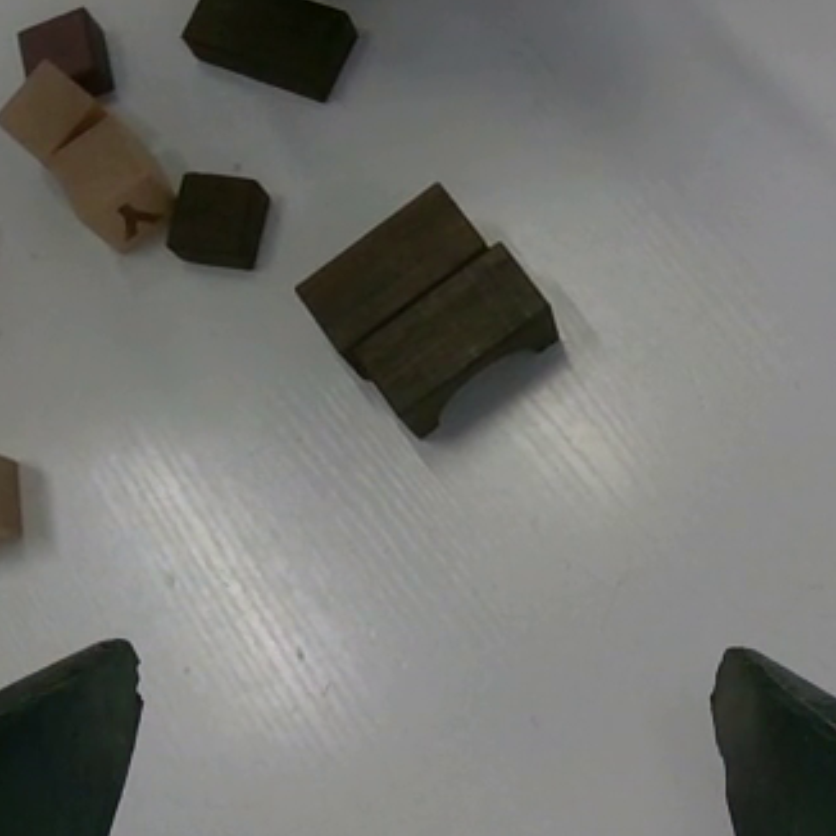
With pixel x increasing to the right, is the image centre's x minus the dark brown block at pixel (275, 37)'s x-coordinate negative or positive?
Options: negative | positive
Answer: positive
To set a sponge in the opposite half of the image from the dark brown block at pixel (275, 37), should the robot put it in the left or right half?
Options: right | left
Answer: right
